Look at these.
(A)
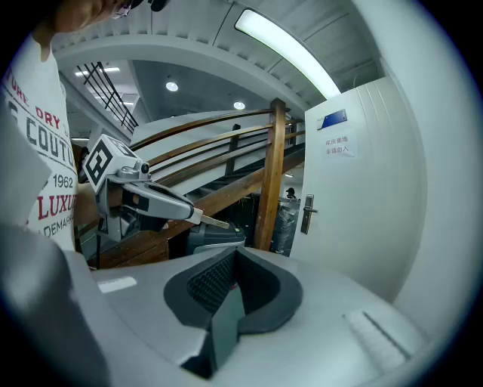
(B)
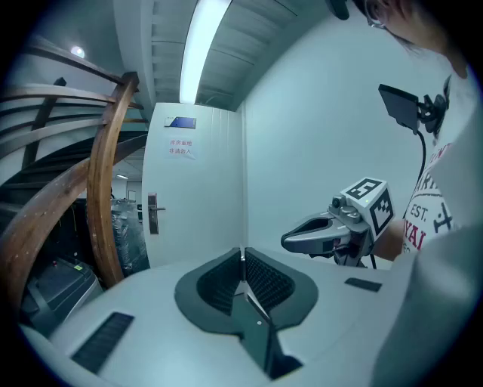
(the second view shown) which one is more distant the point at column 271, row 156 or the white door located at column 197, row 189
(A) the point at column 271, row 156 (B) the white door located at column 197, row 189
B
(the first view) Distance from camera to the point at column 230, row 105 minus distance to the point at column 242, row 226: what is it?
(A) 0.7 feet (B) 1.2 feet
B
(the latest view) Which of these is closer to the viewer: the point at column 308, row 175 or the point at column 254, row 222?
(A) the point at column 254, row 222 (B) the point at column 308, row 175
B
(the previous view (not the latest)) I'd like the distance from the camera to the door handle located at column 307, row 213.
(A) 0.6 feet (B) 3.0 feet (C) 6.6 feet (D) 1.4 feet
B
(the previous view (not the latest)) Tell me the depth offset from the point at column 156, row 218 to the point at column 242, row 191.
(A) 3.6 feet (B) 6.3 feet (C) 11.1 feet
A
